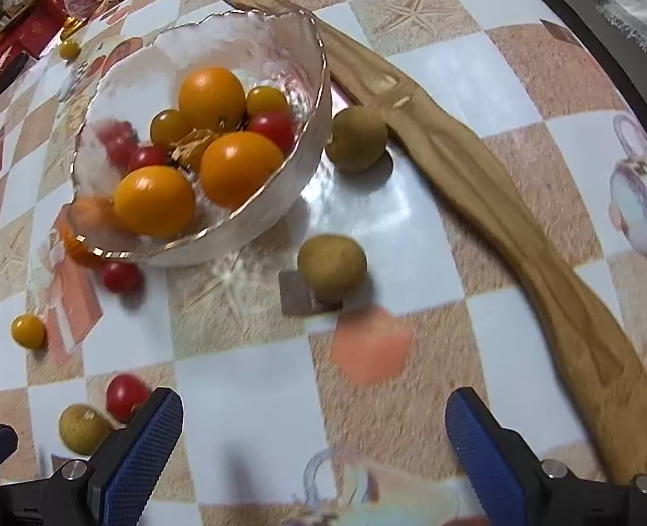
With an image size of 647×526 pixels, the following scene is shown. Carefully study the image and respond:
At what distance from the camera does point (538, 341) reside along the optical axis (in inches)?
4.82

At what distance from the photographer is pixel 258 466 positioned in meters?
0.131

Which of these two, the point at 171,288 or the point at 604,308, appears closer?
the point at 604,308

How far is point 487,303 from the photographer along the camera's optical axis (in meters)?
0.131

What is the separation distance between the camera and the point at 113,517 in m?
0.056

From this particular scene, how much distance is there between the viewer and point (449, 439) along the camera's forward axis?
108 mm

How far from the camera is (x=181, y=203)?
0.149 meters

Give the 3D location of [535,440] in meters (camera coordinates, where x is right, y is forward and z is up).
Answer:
(0.081, 0.111, -0.065)

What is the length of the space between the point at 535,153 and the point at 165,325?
183mm

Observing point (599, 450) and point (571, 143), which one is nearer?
point (599, 450)

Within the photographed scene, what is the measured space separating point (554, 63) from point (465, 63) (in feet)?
0.163

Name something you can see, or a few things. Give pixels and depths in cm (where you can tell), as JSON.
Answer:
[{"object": "long wooden utensil", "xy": [532, 232], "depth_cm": 12.2}, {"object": "glass bowl", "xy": [298, 63]}]

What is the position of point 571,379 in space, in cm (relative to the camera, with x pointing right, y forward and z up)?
(8.9, 10.6, -3.9)

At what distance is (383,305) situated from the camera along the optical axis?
0.461ft

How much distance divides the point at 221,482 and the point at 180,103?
0.175 meters

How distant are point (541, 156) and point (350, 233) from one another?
0.092 m

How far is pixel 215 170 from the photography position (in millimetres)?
136
